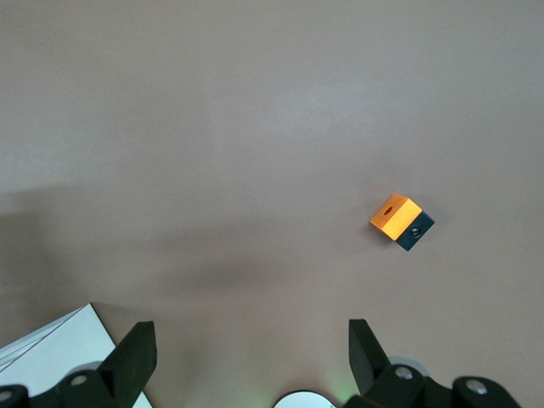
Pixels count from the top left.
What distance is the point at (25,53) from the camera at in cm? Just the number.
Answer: 59.7
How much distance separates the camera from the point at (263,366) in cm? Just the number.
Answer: 69.0
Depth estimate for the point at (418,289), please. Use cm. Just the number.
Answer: 66.4
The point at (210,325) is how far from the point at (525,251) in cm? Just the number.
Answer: 65.4
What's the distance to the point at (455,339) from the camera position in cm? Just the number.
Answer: 68.1
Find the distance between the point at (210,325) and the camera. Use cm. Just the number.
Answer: 67.5
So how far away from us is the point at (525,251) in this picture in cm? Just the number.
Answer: 65.2
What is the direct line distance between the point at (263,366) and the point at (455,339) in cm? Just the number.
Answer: 40.4
